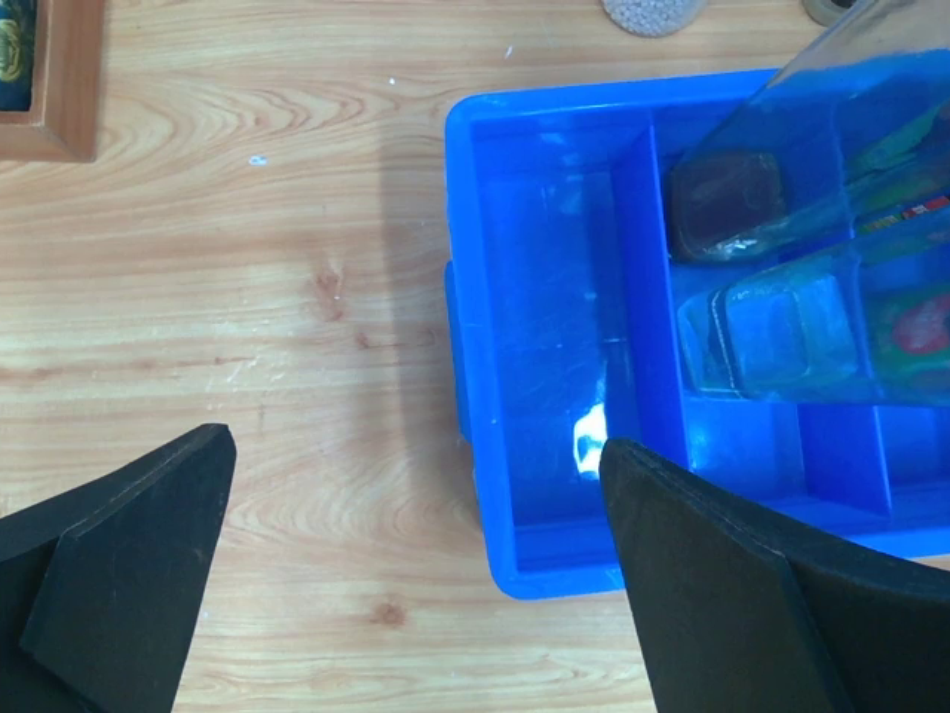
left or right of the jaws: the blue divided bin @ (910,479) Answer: It's right for the blue divided bin @ (910,479).
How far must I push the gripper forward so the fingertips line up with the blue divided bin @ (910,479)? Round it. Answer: Around 0.09 m to go.
